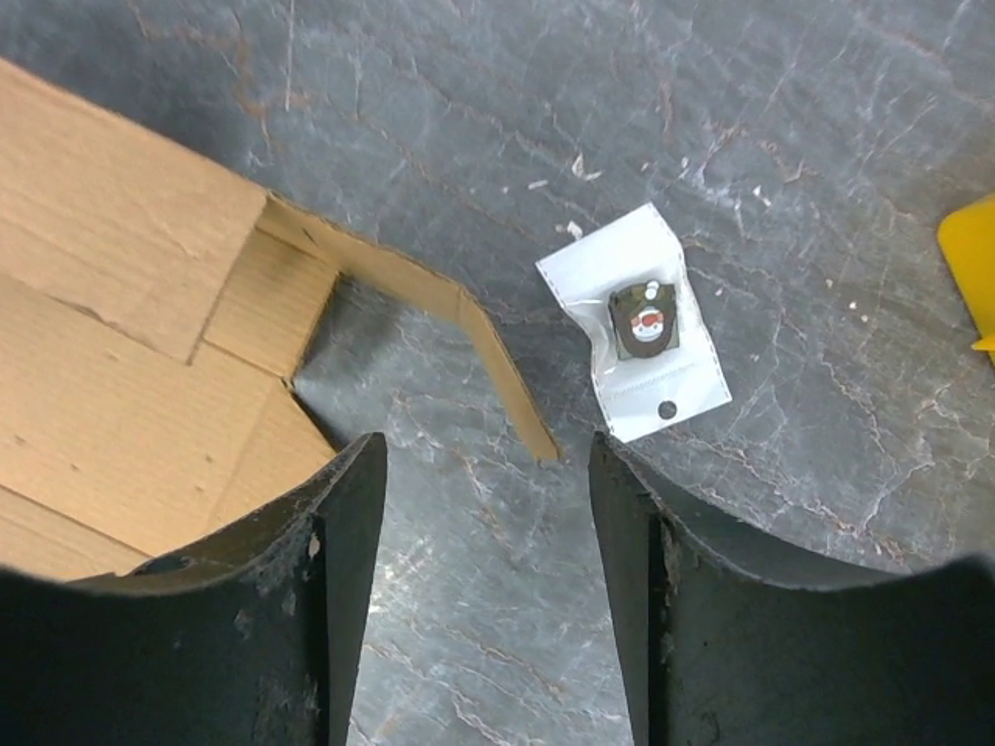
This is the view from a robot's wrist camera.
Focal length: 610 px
Q1. What forward distance along the gripper's axis separates the fingertips from the small plastic bag near (616,280) in inches? Tell me briefly.
A1. It's 3.7 in.

Q2. What forward distance along the gripper's axis separates the fingertips from the cardboard near (167,286) in inches? Tell me briefly.
A2. It's 1.3 in.

Q3. I need to line up with the cardboard near (167,286). How far sideways in inches? Tell me briefly.
A3. Best guess: 3.1 in to the left.

Q4. From the jaws, how far left or right is the small plastic bag near (616,280) in inches? Tell me briefly.
A4. About 2.0 in to the right.

